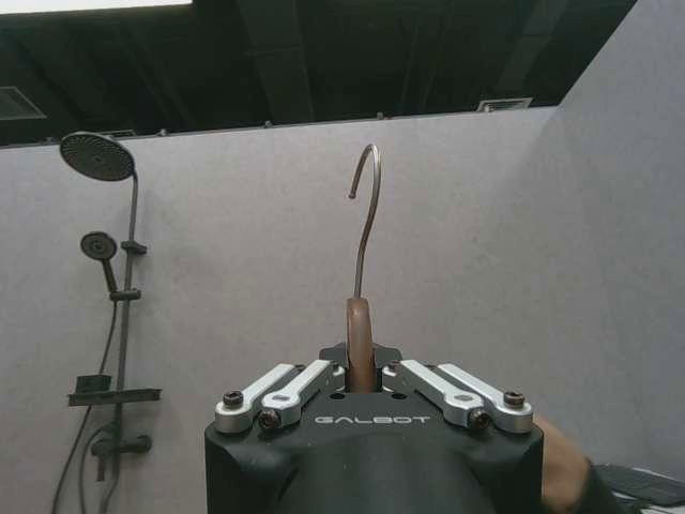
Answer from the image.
Checking: how far is pixel (x=167, y=433) from my camera right now?
A. 2.22 meters B. 1.47 meters C. 3.36 meters
B
camera to pixel (x=64, y=437) distance pls
A. 10.88 meters B. 5.58 meters C. 2.86 meters D. 1.47 meters
D
Compute the norm of the vector from pixel (x=72, y=378) to pixel (x=219, y=265).
A. 0.10 meters B. 0.19 meters C. 0.67 meters D. 0.36 meters
C
Depth estimate for pixel (x=219, y=265), please.
A. 1.65 meters B. 0.84 meters
A
What depth does the camera see pixel (x=153, y=418) at?
A. 1.48 meters B. 2.55 meters
A
Camera distance of pixel (x=72, y=378)?
A. 0.26 meters B. 0.47 meters C. 0.85 meters D. 1.53 meters
D
Give the depth of pixel (x=430, y=274) relative to the camera.
A. 1.62 meters B. 3.34 meters
A
Find the depth of pixel (x=270, y=346).
A. 3.23 meters B. 1.55 meters C. 14.01 meters D. 6.73 meters
B
